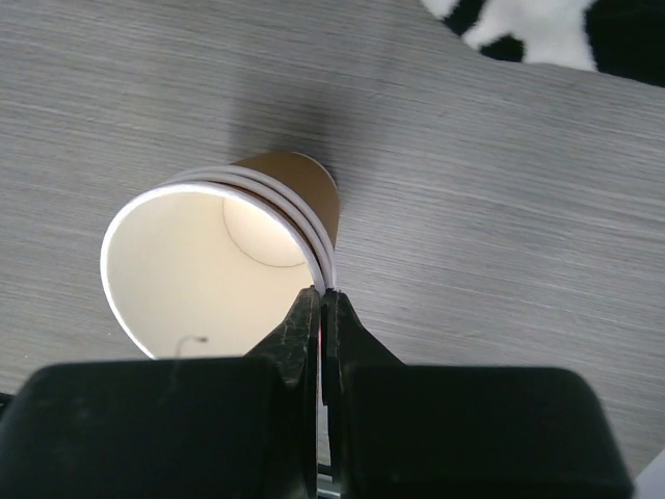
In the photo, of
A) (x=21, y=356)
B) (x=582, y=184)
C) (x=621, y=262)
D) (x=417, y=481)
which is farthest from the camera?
(x=21, y=356)

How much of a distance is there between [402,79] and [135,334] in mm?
180

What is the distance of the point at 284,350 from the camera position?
8.6cm

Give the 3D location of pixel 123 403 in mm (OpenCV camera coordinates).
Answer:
(-17, 12, 32)

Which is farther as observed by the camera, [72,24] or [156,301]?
[72,24]

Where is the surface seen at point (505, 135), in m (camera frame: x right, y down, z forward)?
(0.096, -0.063, 0.226)

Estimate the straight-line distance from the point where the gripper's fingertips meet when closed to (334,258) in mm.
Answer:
15

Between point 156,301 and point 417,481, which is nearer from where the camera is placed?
point 417,481

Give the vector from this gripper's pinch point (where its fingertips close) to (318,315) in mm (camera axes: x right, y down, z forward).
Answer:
(-2, 1, -36)

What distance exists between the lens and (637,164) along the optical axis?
0.743ft

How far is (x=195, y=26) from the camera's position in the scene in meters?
0.215

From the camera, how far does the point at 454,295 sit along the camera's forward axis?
27.9cm

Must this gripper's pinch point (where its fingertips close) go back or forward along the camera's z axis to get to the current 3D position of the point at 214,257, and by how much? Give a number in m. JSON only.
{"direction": "forward", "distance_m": 0.055}

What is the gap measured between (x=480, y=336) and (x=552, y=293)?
0.187ft

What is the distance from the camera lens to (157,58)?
0.737ft

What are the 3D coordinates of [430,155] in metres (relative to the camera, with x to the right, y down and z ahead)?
(0.056, -0.054, 0.236)

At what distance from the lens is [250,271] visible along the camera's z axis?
0.216 metres

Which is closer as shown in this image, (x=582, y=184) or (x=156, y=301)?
(x=156, y=301)

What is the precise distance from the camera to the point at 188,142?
0.246 metres

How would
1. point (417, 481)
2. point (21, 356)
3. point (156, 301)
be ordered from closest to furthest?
point (417, 481) → point (156, 301) → point (21, 356)

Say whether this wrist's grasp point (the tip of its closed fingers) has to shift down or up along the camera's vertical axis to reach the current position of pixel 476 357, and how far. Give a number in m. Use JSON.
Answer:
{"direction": "down", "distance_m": 0.063}

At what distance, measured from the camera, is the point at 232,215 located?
21.2 cm

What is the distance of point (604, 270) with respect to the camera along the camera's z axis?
259mm

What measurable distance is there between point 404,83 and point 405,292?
0.136 m

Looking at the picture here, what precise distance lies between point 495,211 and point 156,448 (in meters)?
0.247
